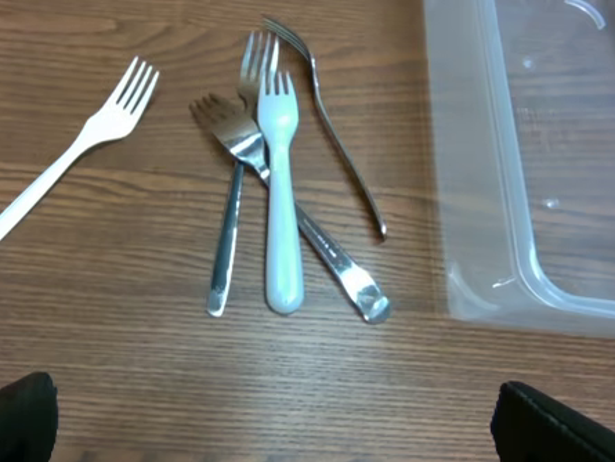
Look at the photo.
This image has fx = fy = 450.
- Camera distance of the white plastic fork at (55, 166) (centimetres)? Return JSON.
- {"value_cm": 26.8}
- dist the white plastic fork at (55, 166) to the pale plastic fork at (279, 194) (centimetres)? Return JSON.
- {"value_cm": 14.0}
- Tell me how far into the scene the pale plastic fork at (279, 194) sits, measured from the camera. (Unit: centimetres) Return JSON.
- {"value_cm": 27.7}
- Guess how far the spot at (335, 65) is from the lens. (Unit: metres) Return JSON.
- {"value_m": 0.335}
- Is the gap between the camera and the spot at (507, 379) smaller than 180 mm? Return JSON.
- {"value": false}
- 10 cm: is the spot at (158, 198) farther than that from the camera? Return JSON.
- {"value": true}
